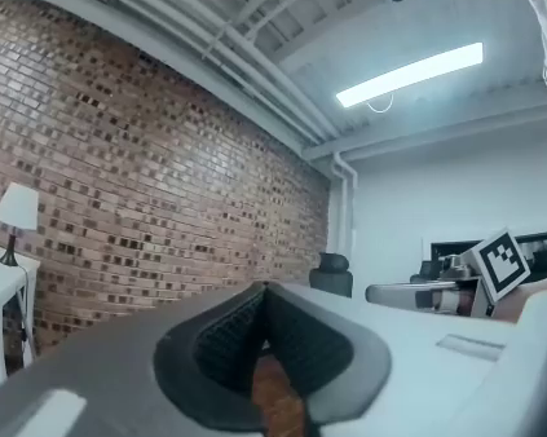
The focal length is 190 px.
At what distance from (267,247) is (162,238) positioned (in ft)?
3.363

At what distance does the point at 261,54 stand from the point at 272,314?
5.743ft

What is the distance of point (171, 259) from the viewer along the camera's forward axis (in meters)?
1.266

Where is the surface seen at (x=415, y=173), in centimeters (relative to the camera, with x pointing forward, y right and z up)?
(213.7, 181.7, 50.8)

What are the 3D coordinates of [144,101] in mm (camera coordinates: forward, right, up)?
(1059, -928, 811)

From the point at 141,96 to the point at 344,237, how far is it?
2.633 m

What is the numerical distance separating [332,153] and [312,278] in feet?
4.857

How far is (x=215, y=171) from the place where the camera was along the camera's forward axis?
1532mm

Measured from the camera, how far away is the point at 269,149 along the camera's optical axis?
2.025 metres

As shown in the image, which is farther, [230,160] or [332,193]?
[332,193]

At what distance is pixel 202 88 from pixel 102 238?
1.424m

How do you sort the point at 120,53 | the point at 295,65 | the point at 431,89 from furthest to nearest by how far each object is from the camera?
the point at 431,89 → the point at 295,65 → the point at 120,53

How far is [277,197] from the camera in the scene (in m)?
2.104

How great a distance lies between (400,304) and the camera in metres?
0.191

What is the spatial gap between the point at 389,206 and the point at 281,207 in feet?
4.639

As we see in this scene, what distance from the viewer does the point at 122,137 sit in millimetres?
983

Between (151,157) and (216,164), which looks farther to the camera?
(216,164)

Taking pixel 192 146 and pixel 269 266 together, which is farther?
pixel 269 266

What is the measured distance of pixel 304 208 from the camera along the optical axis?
2.478 meters

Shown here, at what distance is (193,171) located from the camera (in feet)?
4.539

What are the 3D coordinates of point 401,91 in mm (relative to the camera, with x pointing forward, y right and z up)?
(1698, 1489, 1382)

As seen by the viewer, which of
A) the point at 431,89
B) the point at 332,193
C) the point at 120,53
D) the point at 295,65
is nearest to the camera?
the point at 120,53

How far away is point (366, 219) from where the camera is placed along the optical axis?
2.480 metres
